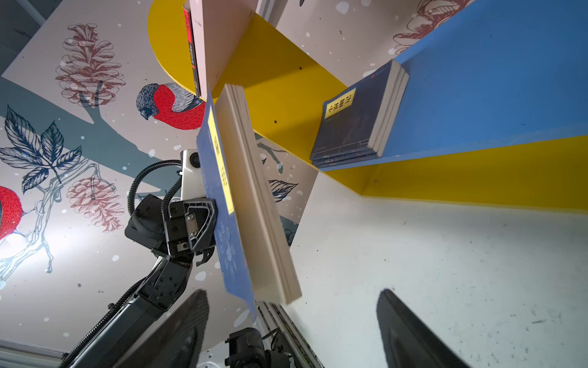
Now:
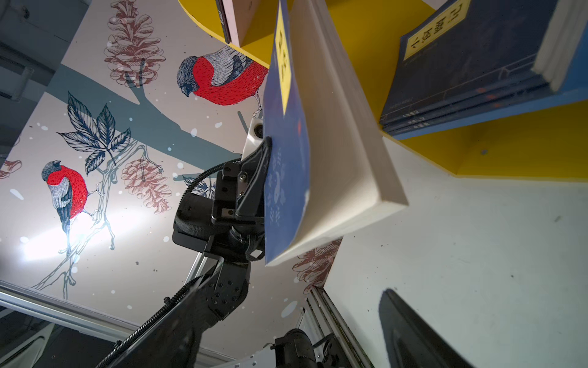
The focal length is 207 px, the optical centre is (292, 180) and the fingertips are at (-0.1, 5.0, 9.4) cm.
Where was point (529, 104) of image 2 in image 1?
[374, 160]
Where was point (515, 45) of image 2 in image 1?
[364, 130]
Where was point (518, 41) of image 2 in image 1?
[366, 129]
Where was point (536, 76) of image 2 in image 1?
[370, 149]
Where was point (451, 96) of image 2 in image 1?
[342, 150]
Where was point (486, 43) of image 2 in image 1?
[356, 124]
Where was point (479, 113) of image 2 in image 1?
[356, 162]
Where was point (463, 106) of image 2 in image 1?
[349, 156]
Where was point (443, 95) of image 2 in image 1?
[339, 149]
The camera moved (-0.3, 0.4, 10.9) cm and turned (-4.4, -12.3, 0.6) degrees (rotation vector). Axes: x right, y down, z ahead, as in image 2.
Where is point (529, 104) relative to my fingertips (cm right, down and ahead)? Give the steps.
Match in image 1: (374, 160)
Lens distortion: small
Corrected for the turn = (374, 160) rotated by (4.4, 12.3, -0.6) degrees = (432, 139)
Shift in x = 432 − 529 = -97 px
Pixels from centre = 432 − 292 = 140 px
Depth = (focal length × move right − pixels from centre × move ahead) / shift = (207 × (-0.3) − 140 × 10.9) / (-97) = (-62.1 − 1526) / (-97) = -1588.1 / (-97) = 16.4 cm
Right of the camera ≈ 18.8 cm
Down from the camera ≈ -5.7 cm
Offset = (right, down, depth) − fingertips = (18.8, -5.7, 16.4) − (-0.1, 5.0, 9.4) = (18.9, -10.7, 7.0) cm
Is that point where the fingertips would close? no
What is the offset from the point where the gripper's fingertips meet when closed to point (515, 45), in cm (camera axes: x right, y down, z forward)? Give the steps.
Match in image 1: (364, 130)
Lens distortion: small
Corrected for the turn = (364, 130) rotated by (4.4, 12.3, -0.6) degrees = (421, 105)
Shift in x = 421 − 515 = -94 px
Pixels from centre = 421 − 292 = 129 px
Depth = (focal length × move right − pixels from centre × move ahead) / shift = (207 × (-0.3) − 129 × 10.9) / (-94) = (-62.1 − 1406.1) / (-94) = -1468.2 / (-94) = 15.6 cm
Right of the camera ≈ 16.8 cm
Down from the camera ≈ -9.6 cm
Offset = (right, down, depth) − fingertips = (16.8, -9.6, 15.6) − (-0.1, 5.0, 9.4) = (16.9, -14.6, 6.2) cm
Is that point where the fingertips would close? no
